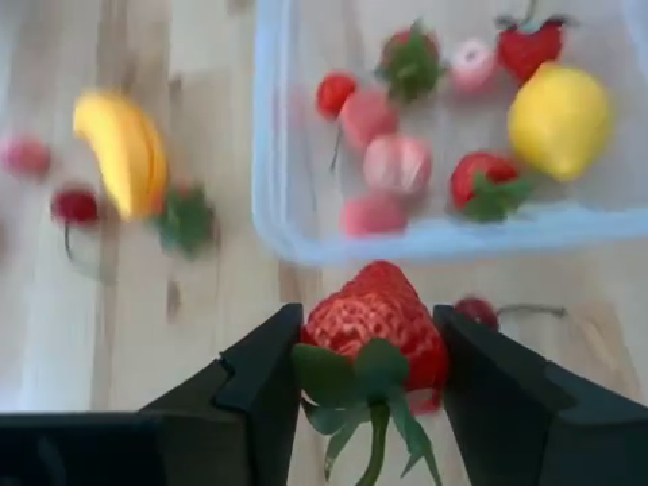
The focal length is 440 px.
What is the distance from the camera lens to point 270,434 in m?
0.068

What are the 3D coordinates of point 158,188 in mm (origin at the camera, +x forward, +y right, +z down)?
(252, -95, -31)

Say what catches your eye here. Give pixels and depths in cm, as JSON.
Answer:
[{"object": "lemon", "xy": [559, 120], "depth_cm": 18.8}, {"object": "strawberry", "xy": [374, 328], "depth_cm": 8.7}]

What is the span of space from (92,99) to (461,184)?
224 millimetres

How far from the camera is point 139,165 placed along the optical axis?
0.244m

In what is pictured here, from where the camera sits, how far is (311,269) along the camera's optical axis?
0.230 metres

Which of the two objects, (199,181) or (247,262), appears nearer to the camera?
(247,262)

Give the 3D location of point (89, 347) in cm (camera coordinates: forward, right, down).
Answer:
(24.0, -12.9, 5.8)

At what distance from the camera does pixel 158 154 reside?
253 mm

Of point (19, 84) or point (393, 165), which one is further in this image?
point (19, 84)

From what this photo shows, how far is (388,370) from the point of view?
0.084m

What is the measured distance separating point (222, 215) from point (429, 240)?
13.8 centimetres

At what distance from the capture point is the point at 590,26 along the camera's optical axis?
0.246 meters

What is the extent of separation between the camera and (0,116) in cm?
31.6

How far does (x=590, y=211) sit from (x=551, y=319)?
0.058 m

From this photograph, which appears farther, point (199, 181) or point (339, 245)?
point (199, 181)

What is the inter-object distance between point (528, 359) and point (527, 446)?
17mm

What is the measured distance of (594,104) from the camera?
0.186 metres
